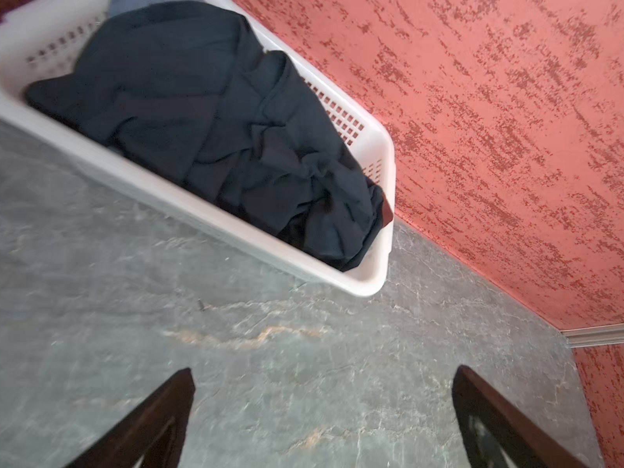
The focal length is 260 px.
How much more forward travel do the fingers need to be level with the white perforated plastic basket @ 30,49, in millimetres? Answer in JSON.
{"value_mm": 168}

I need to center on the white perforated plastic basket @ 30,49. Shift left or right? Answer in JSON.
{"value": "left"}

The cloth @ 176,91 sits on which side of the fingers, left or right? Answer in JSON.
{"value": "left"}

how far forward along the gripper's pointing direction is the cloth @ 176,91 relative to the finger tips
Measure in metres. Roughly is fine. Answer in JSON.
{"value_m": 0.20}

